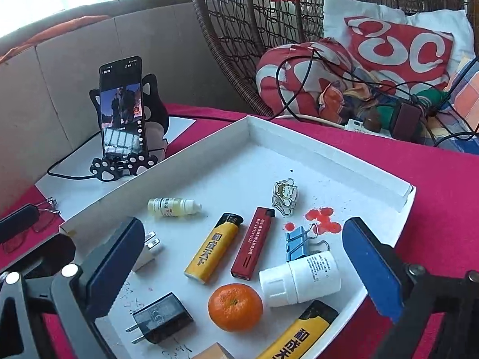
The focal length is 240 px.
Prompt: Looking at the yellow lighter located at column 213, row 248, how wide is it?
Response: 2.4 centimeters.

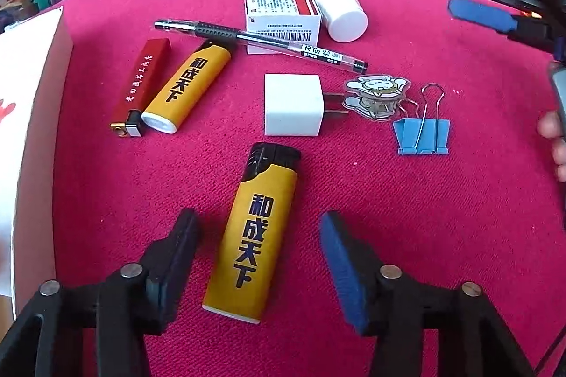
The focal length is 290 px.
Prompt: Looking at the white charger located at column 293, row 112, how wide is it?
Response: 2.8 centimeters.

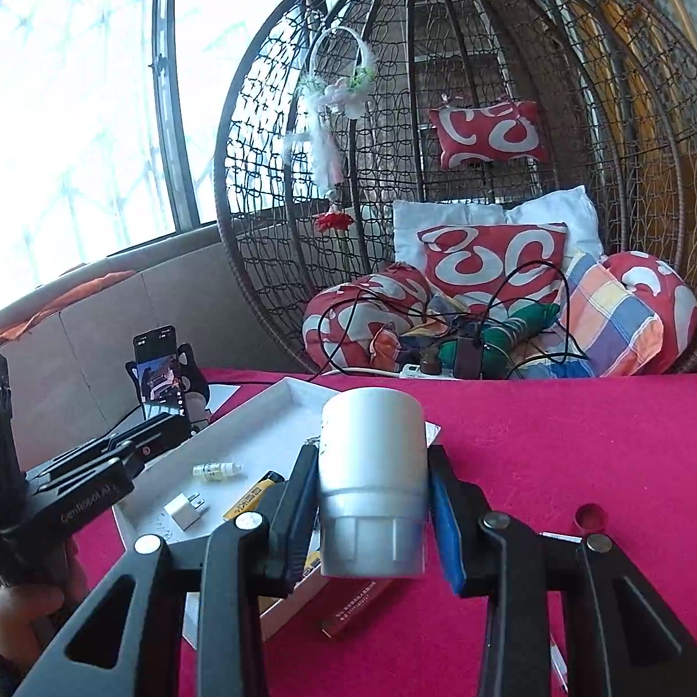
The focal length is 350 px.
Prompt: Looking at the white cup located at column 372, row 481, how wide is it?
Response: 3.2 centimeters.

